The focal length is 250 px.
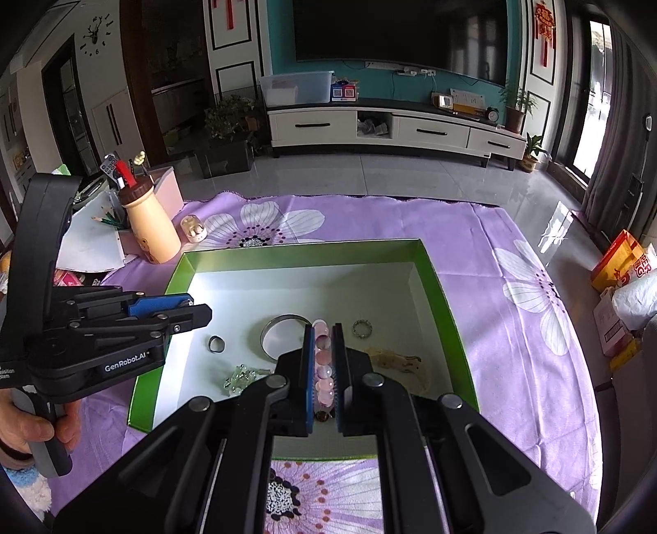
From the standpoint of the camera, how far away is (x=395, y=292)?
11.95 inches

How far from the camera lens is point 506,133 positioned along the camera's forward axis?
137.6cm

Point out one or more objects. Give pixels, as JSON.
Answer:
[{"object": "pink bead bracelet", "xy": [322, 372]}]

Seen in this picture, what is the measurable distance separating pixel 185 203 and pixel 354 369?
1.797 ft

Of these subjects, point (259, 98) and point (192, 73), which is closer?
point (259, 98)

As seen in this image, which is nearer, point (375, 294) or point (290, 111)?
point (375, 294)

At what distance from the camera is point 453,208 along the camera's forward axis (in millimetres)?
437

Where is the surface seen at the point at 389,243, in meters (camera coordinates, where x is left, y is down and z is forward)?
(-0.069, -0.026, 0.266)

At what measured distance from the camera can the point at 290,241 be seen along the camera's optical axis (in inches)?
15.17

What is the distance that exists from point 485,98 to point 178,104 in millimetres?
3413

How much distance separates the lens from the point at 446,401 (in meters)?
0.07

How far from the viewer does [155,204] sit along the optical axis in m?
0.32

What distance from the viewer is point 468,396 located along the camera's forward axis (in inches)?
5.93

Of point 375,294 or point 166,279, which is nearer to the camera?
point 375,294

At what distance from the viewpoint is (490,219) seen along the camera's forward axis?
1.357 feet

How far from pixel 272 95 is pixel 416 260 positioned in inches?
64.47

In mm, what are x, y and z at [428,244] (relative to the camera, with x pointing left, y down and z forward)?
(-162, -36, 369)

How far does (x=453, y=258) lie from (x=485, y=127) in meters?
1.76
